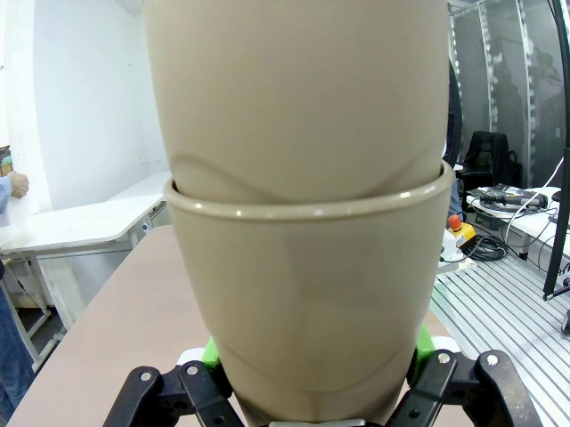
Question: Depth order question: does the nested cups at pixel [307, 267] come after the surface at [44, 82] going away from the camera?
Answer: Nope

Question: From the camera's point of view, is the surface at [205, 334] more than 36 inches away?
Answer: Nope

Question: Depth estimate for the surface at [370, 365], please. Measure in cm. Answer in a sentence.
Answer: The estimated depth of the surface at [370, 365] from the camera is 8.0 centimetres.

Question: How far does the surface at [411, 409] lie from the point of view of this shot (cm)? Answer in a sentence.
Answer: Looking through the camera, the surface at [411, 409] is about 7.2 centimetres away.

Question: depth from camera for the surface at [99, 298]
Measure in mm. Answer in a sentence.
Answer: The surface at [99, 298] lies at roughly 553 millimetres from the camera.

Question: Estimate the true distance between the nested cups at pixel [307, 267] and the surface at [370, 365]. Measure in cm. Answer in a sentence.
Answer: Measured point to point, the nested cups at pixel [307, 267] and the surface at [370, 365] are 3.9 centimetres apart.

